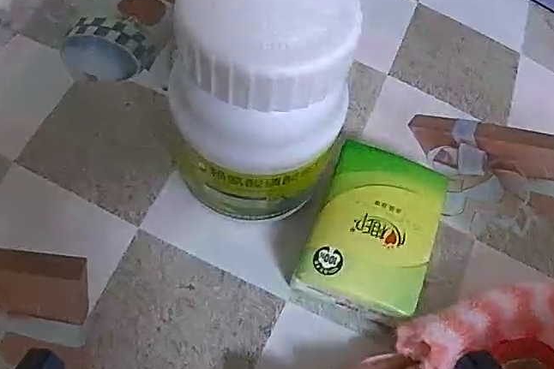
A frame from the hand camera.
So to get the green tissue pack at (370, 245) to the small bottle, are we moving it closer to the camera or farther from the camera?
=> Closer.
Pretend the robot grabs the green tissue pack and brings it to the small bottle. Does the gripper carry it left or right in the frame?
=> Left.
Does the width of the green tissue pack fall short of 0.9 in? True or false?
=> False.
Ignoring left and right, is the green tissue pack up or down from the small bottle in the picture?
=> Down.
